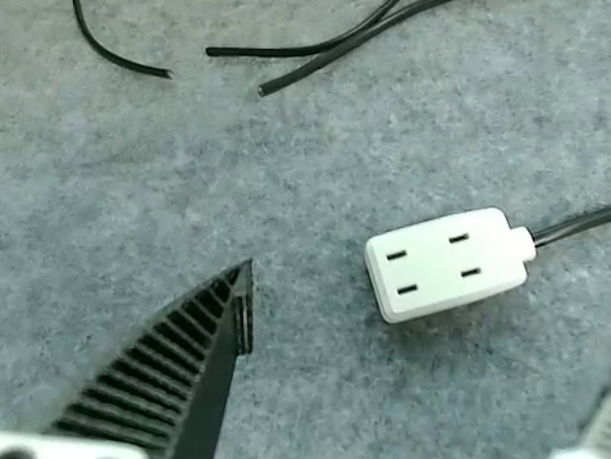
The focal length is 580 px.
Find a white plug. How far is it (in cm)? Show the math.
Location: (451, 262)
Edges: (371, 283), (532, 239)
Span in pixels = sqrt((532 - 371)^2 + (283 - 239)^2) = 167 px
Physical span ≈ 5.6 cm
Distance = focal length * physical span / span in pixels = 580 * 5.6 / 167 = 19.4 cm
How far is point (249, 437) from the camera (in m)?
0.20
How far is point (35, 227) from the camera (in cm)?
25.9
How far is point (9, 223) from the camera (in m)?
0.26
